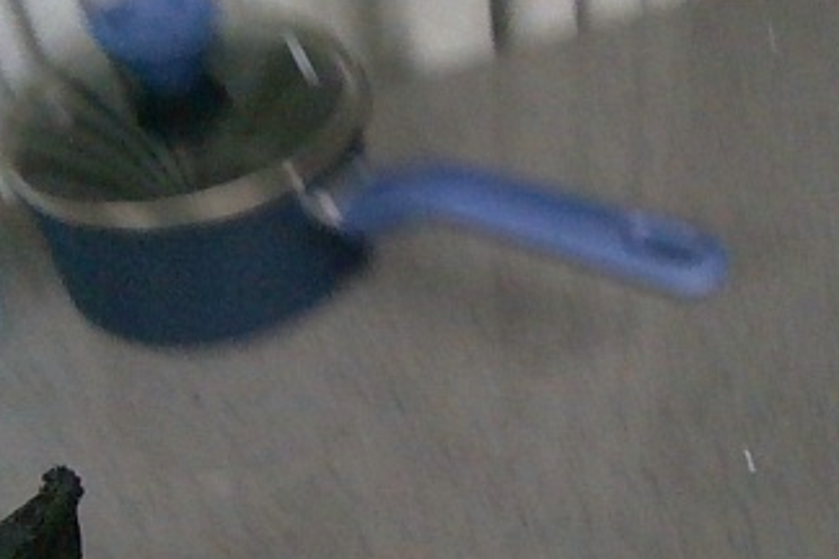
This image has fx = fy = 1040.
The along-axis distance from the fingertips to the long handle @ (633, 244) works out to 288 mm.
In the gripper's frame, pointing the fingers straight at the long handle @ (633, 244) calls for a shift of 76 mm to the right and 120 mm down.
